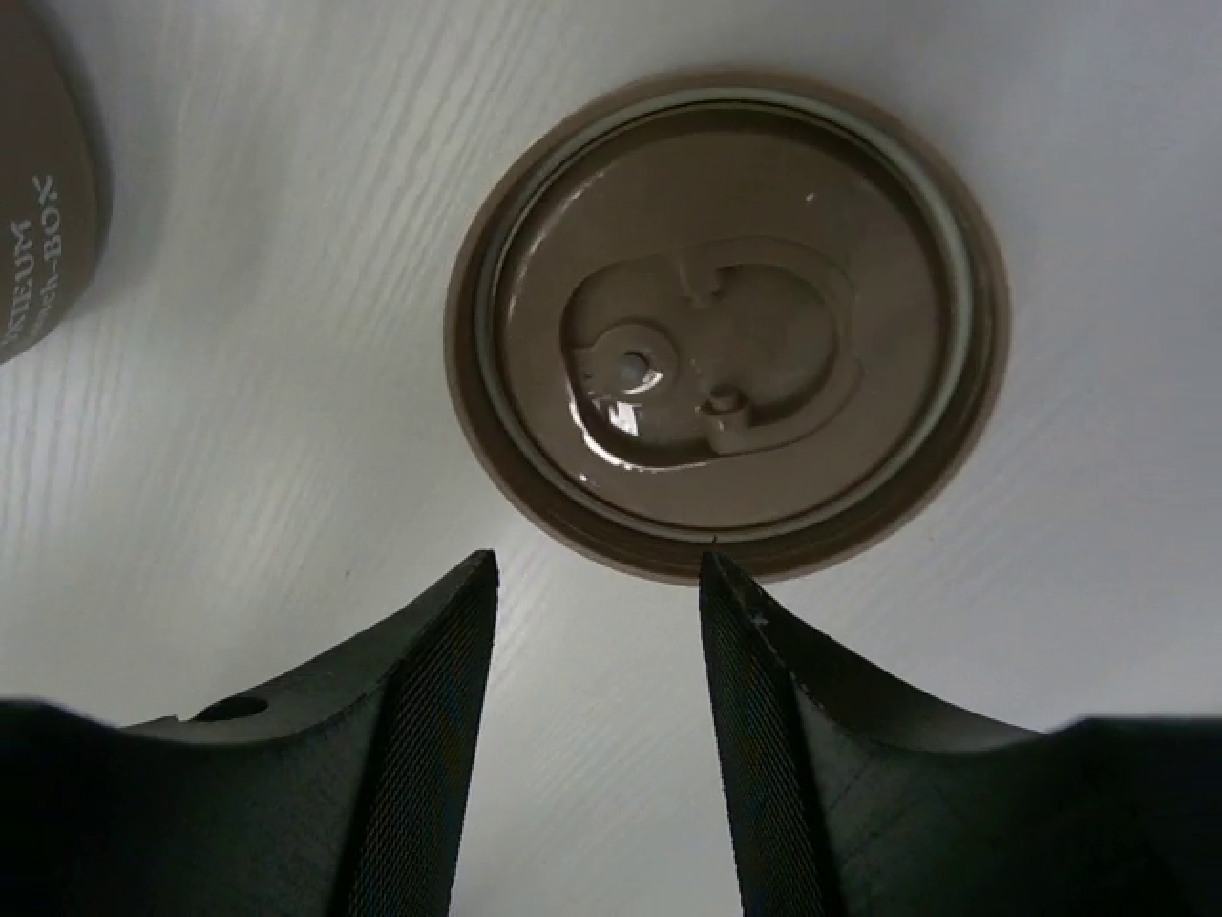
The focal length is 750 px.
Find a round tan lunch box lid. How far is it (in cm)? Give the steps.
Pixel: (728, 319)
Edge pixels: (447, 327), (1007, 327)
Apparent span = 1007 − 447 = 560 px
True span ≈ 11.6 cm
Depth = focal length × true span / apparent span = 750 × 11.6 / 560 = 15.5 cm
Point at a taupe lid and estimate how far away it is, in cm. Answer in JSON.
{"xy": [48, 199], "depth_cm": 15.0}
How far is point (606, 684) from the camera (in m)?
0.24
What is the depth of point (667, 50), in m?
0.14
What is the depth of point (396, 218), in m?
0.17
